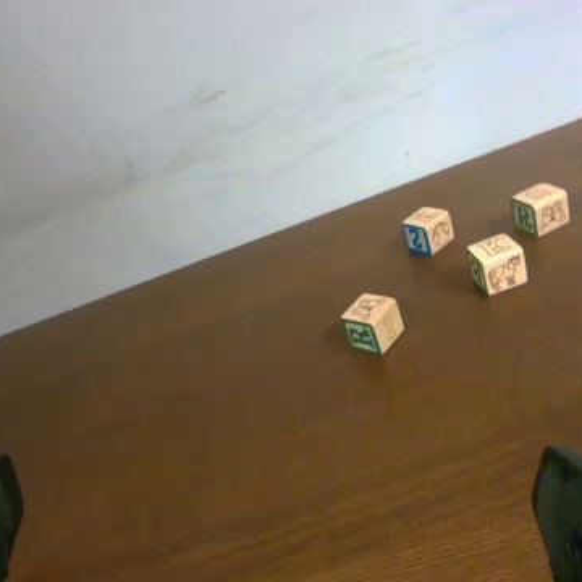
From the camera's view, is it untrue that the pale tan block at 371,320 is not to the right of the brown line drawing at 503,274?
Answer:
no
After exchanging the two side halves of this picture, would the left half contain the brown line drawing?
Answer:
yes
